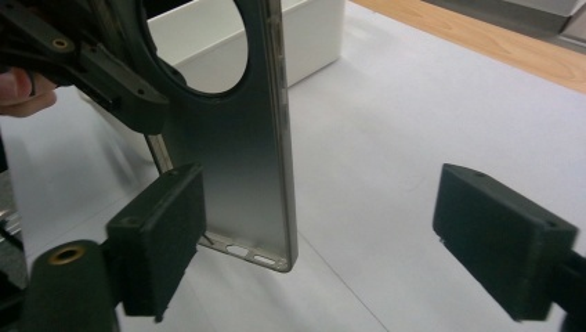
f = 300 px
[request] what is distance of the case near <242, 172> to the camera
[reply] approx. 15.3 cm
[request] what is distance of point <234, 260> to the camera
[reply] approx. 24.1 cm
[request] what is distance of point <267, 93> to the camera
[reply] approx. 12.0 cm
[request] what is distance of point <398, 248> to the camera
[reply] approx. 22.7 cm
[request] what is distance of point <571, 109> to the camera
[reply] approx. 28.1 cm
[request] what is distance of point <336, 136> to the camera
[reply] approx. 30.3 cm
